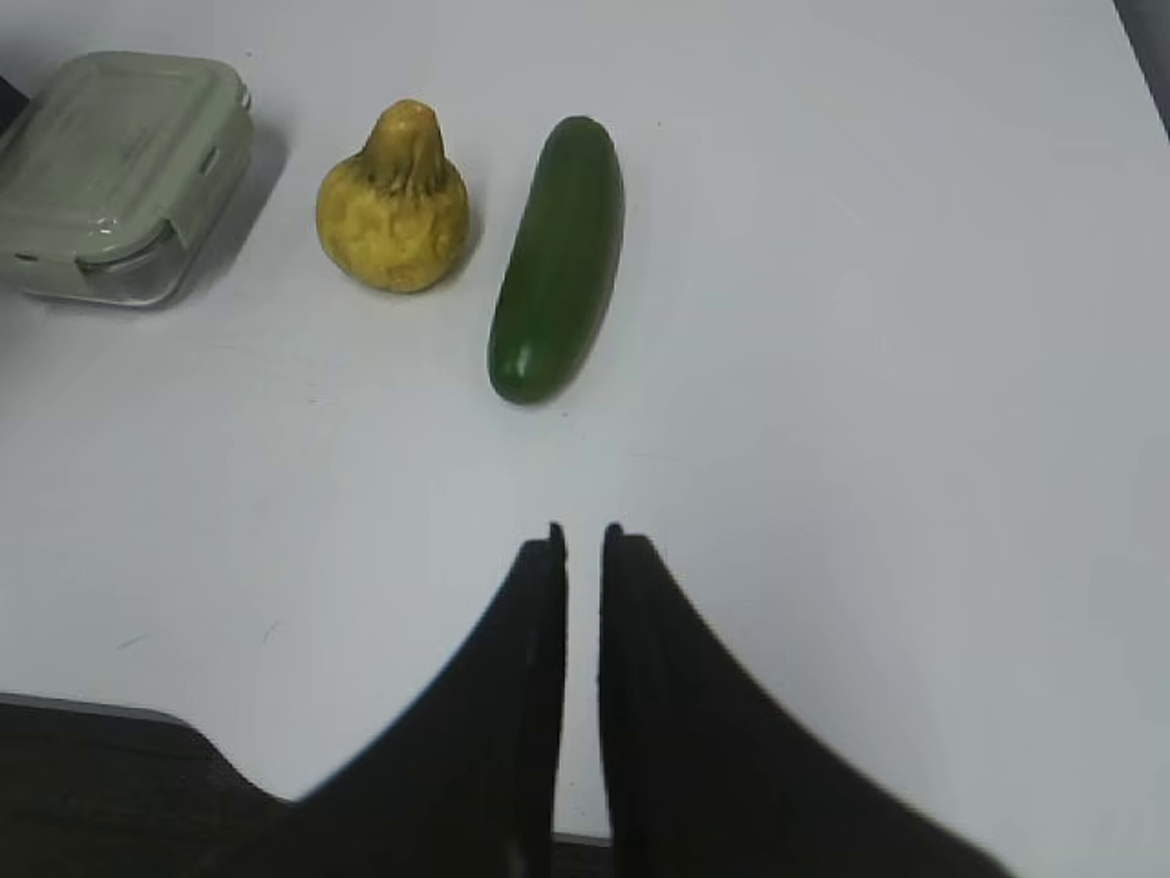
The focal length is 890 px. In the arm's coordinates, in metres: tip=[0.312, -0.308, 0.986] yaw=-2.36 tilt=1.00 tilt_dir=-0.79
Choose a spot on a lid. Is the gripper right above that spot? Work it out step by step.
Lid: at (99, 156)
Spot straight below the gripper: (571, 830)
Gap right in the image ~ -0.215 m
Gap up in the image ~ 0.283 m
Image right, in the arm's axes = (cos(yaw), sin(yaw)) = (cos(-2.36), sin(-2.36)) = (-0.710, -0.704)
Image up, in the arm's axes = (-sin(yaw), cos(yaw)) = (0.704, -0.710)
Move = gap right * image right + gap up * image up = -0.215 * (-0.710, -0.704) + 0.283 * (0.704, -0.710) = (0.352, -0.050) m
New position = tip + move = (0.312, -0.308) + (0.352, -0.050) = (0.664, -0.358) m
Length of the move = sqrt(0.352**2 + (-0.050)**2) = 0.356 m
Lined up (within 0.02 m)? 0.356 >= 0.02, so no
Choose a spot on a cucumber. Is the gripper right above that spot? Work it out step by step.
Cucumber: at (558, 278)
Spot straight below the gripper: (571, 830)
Gap right in the image ~ -0.004 m
Gap up in the image ~ 0.221 m
Image right, in the arm's axes = (cos(yaw), sin(yaw)) = (cos(-2.36), sin(-2.36)) = (-0.710, -0.704)
Image up, in the arm's axes = (-sin(yaw), cos(yaw)) = (0.704, -0.710)
Move = gap right * image right + gap up * image up = -0.004 * (-0.710, -0.704) + 0.221 * (0.704, -0.710) = (0.158, -0.154) m
New position = tip + move = (0.312, -0.308) + (0.158, -0.154) = (0.470, -0.462) m
Length of the move = sqrt(0.158**2 + (-0.154)**2) = 0.221 m
Lined up (within 0.02 m)? 0.221 >= 0.02, so no
